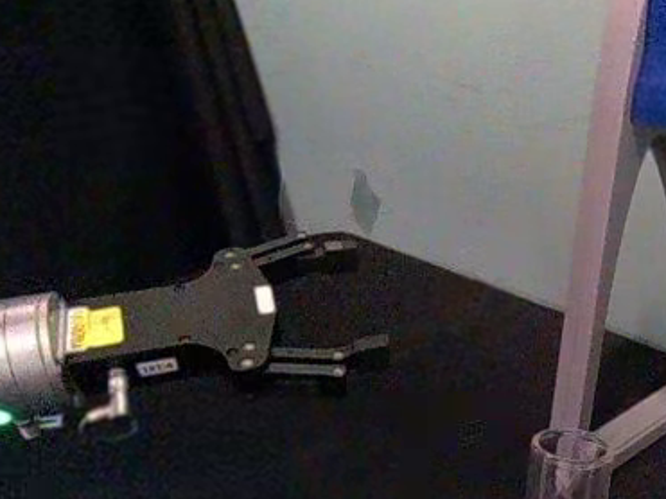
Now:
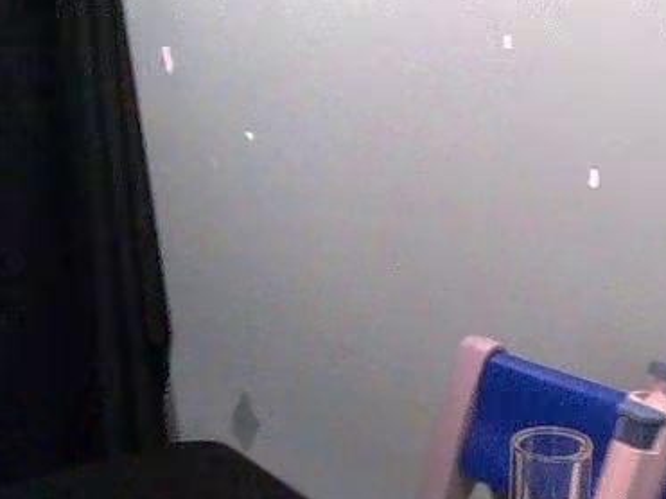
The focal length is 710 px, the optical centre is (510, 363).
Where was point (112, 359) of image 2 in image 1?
[223, 165]
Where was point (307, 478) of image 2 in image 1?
[438, 245]
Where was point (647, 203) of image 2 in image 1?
out of view
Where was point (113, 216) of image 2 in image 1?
[193, 6]
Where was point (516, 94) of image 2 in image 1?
out of view
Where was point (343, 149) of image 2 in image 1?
out of view
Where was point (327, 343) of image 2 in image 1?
[440, 86]
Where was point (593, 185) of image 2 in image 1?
out of view
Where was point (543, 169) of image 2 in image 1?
out of view
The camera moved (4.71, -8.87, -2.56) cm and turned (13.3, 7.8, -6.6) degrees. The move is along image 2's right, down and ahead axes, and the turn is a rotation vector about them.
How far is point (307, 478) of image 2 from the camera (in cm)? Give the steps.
Match in image 1: (438, 245)
Lens distortion: small
Corrected for the turn = (438, 245) rotated by (-13.3, -7.8, 6.6) degrees = (345, 397)
Parallax in y = 397 - 478 = -81 px
Pixels from centre = 397 - 363 = 34 px
Depth = (focal length * move down - pixels from centre * move ahead) / parallax = (710 * (-8.87) - 34 * (-2.56)) / (-81) = (-6297.7 - (-87.04)) / (-81) = -6210.66 / (-81) = 76.7 cm
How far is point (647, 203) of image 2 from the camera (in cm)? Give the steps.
Match in image 1: out of view, so can't triangulate
Estimated depth ≈ 41.7 cm
